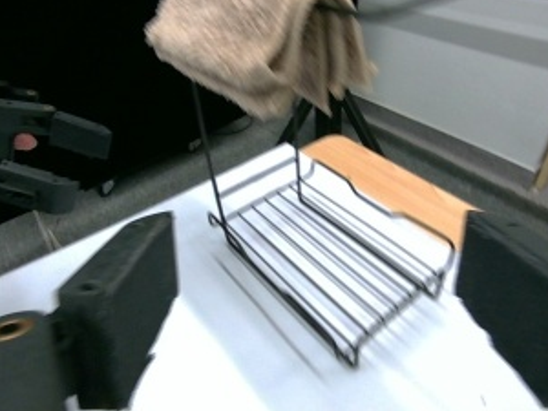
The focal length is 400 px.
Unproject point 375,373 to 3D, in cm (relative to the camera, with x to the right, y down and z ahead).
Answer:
(8.2, 13.6, 31.7)

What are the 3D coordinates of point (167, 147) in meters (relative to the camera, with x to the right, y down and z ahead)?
(-0.426, -0.234, 1.595)

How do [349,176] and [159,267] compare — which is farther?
[349,176]

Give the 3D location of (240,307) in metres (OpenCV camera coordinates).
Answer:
(-0.032, 0.098, 0.378)

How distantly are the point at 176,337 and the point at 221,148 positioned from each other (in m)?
1.407

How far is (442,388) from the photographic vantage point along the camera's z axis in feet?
0.994

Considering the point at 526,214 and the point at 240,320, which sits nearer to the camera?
the point at 240,320

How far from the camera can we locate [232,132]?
181.0 centimetres

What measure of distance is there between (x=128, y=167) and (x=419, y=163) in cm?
112.3

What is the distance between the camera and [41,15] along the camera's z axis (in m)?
1.087

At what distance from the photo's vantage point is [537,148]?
1.276 metres

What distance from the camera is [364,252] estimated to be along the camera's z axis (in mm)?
416

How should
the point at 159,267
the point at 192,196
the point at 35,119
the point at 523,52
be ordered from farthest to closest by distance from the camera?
the point at 523,52
the point at 192,196
the point at 35,119
the point at 159,267

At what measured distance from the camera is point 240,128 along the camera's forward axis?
1823 mm

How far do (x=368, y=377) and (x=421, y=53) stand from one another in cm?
142.6

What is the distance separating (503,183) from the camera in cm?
138.8

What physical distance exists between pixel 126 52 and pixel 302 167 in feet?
3.276

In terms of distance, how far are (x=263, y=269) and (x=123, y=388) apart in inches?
13.56

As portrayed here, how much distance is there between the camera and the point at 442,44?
137.9 cm

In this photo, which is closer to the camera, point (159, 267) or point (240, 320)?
point (159, 267)

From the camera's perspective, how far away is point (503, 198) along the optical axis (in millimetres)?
1336

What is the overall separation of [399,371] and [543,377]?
0.271 metres

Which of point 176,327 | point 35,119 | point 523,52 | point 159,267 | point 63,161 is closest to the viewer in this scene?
point 159,267
